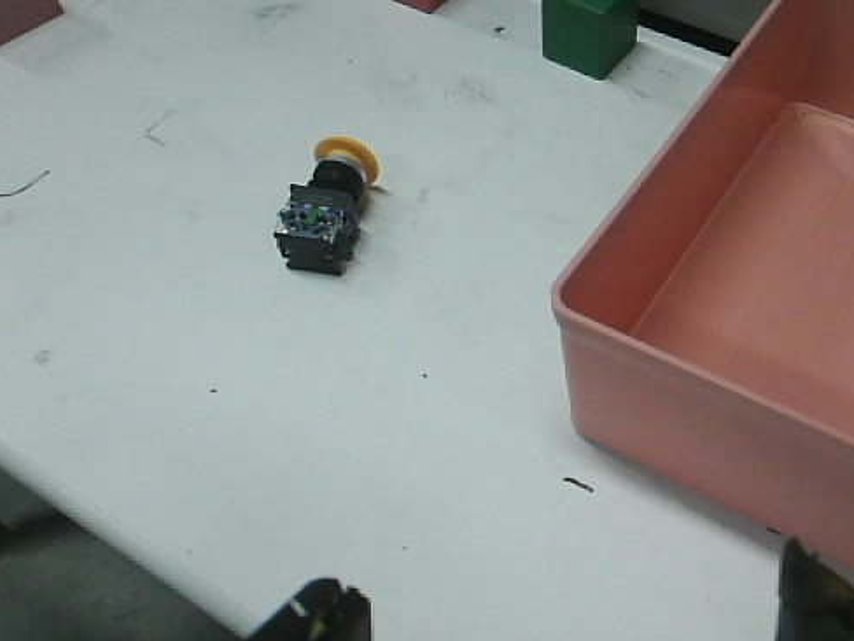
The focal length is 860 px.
Q: With pixel x increasing to the right, is the pink bin seen at (839, 316)'s x-coordinate minus the image centre's x negative or positive?
1) negative
2) positive
A: 2
Q: With the least rotation, the arm should get the pink bin seen at (839, 316) off the edge of the image. Should the camera yaw right or left?
1) right
2) left
A: 2
Q: In the unaltered camera image, is the yellow cap seen at (329, 147) to the right or left of the gripper?
1) left
2) right
A: 1
